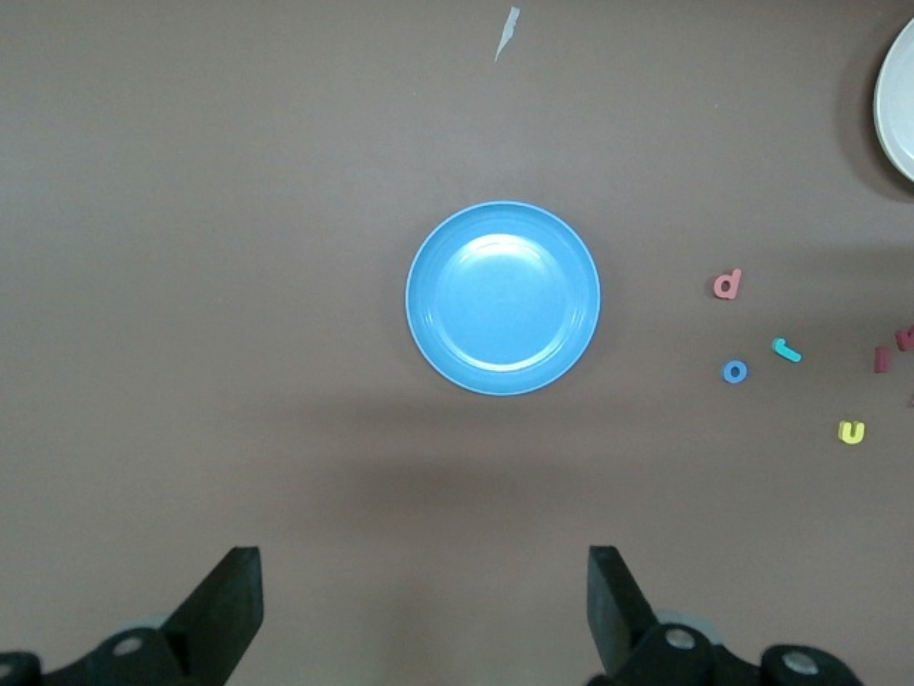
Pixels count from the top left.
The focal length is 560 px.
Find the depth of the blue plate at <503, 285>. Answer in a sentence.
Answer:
Along the camera's viewing axis, the blue plate at <503, 285> is 22.8 inches out.
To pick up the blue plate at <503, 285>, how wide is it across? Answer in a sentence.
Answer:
The blue plate at <503, 285> has a width of 7.7 inches.
